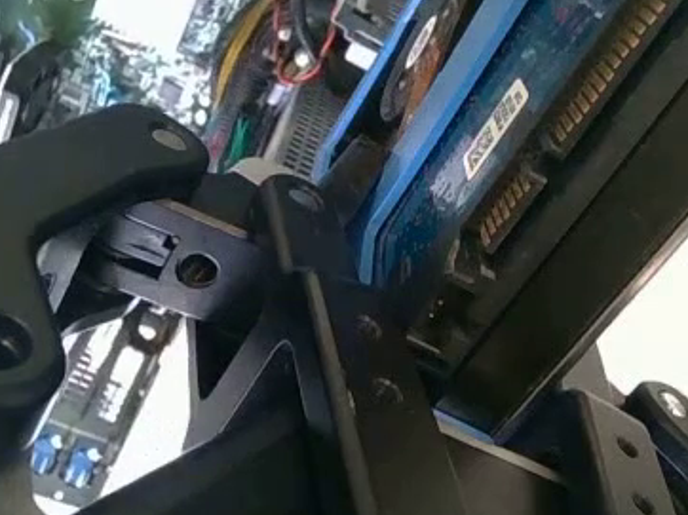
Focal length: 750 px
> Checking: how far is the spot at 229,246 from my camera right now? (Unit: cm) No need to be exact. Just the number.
10
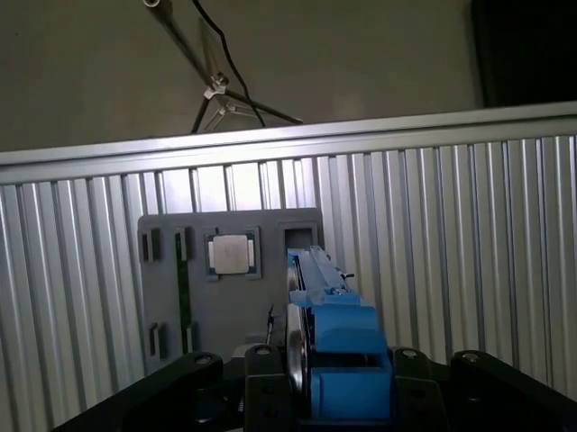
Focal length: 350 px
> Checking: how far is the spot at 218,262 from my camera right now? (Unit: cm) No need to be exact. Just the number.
38
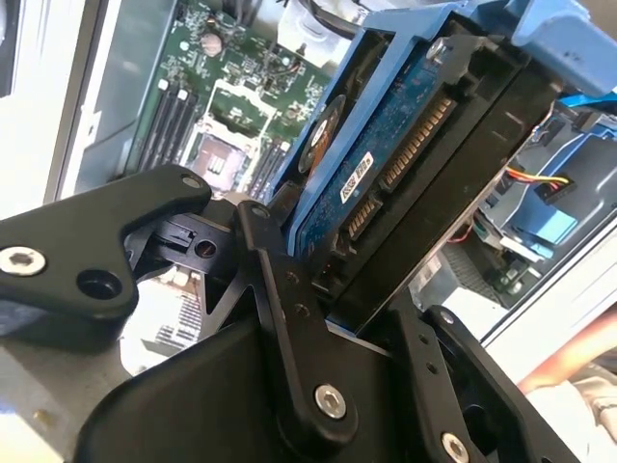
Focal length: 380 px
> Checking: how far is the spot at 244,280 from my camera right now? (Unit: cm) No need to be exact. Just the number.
9
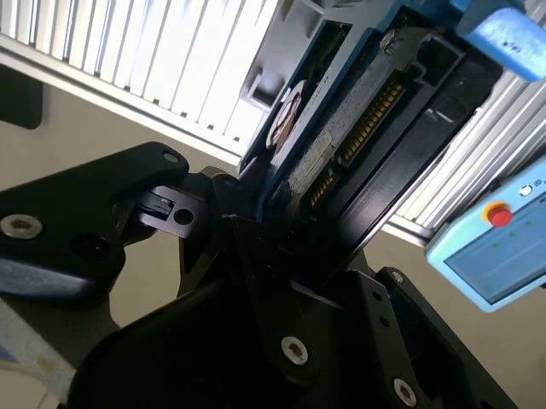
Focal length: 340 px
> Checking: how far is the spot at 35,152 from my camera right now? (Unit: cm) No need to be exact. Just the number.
134
